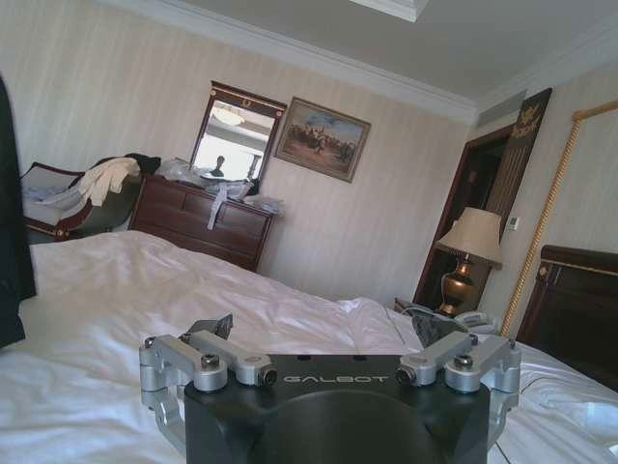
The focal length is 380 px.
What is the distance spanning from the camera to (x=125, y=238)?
5.228 feet

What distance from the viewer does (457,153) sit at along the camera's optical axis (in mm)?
3782

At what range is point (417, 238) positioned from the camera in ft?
12.57

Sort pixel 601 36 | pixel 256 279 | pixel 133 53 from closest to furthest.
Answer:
pixel 256 279, pixel 601 36, pixel 133 53

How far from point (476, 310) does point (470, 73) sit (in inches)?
79.50

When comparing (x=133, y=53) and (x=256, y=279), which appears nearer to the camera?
(x=256, y=279)

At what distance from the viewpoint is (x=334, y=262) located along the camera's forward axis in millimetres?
3825

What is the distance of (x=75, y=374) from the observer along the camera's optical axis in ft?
1.92

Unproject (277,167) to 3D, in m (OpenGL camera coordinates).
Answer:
(-0.266, 0.659, -3.751)

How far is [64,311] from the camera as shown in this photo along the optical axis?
0.76 m

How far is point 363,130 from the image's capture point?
373.6 centimetres

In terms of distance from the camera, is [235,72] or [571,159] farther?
[235,72]

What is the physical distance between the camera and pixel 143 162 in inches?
125.95

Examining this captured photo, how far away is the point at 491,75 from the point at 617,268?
2166mm

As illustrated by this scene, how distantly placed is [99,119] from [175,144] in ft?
2.54

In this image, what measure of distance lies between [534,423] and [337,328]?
0.67 m

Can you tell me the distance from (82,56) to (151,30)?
0.71 metres

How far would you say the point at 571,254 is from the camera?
1.82 metres

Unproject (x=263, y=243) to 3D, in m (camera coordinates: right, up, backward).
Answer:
(-0.360, -0.076, -3.299)

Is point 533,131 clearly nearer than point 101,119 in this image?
Yes

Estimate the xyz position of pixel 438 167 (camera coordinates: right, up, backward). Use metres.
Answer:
(1.349, 0.669, -3.788)

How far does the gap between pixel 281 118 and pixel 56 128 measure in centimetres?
220.7

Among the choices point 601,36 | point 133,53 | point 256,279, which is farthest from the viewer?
point 133,53
